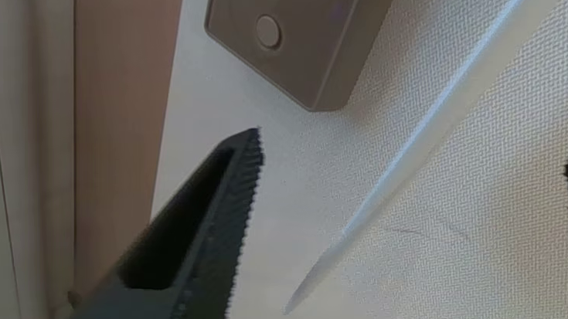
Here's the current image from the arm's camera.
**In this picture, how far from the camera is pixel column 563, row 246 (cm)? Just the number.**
16.9

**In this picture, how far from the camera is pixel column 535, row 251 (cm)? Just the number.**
17.7

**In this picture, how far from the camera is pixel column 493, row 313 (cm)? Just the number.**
20.2

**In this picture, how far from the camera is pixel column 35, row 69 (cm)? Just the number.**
61.9

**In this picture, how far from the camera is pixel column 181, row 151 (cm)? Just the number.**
32.0

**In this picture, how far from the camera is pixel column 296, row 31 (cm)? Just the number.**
19.2

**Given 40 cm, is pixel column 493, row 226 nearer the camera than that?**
yes

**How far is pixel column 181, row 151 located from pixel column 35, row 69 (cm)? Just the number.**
38.1

